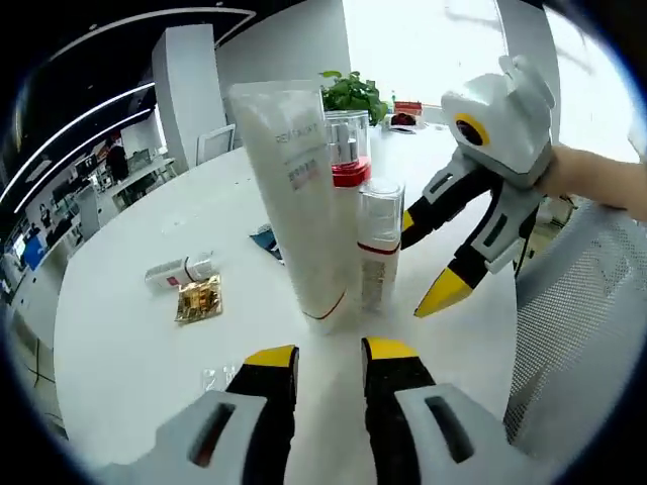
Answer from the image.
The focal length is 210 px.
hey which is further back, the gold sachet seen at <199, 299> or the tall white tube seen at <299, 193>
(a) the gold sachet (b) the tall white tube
(a) the gold sachet
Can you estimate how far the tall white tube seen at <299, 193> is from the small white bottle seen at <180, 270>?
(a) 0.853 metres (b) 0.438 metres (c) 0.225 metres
(c) 0.225 metres
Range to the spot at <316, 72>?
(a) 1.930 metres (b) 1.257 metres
(a) 1.930 metres
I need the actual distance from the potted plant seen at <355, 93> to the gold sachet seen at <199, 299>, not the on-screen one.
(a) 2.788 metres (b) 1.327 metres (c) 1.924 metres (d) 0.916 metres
(d) 0.916 metres
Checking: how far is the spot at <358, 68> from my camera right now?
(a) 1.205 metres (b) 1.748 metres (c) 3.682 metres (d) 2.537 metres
(b) 1.748 metres
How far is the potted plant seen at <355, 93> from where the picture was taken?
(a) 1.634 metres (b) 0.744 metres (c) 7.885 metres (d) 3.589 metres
(b) 0.744 metres
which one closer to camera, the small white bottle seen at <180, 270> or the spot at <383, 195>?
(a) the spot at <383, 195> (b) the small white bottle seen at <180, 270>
(a) the spot at <383, 195>
